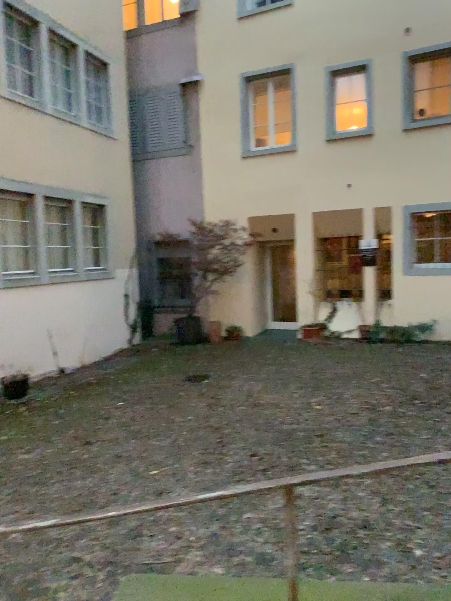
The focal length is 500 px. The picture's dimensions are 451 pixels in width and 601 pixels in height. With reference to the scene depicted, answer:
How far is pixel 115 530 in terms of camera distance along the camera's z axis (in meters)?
3.29

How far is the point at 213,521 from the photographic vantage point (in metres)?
3.34

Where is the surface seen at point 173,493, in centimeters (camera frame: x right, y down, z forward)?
(-38, 150, 375)

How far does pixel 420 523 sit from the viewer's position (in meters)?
3.08

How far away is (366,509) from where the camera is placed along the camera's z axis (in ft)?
10.7

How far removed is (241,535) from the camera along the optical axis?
10.1ft

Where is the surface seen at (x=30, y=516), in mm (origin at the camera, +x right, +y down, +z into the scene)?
(-1355, 1555, 3477)

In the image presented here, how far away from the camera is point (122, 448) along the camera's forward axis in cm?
468

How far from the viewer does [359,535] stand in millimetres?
2955

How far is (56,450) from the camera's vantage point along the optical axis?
4.65 m

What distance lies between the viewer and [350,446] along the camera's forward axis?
4.43m

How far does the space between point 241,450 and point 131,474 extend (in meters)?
1.01

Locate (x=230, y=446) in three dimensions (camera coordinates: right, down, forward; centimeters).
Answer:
(5, 142, 464)

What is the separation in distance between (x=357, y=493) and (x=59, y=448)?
9.09ft
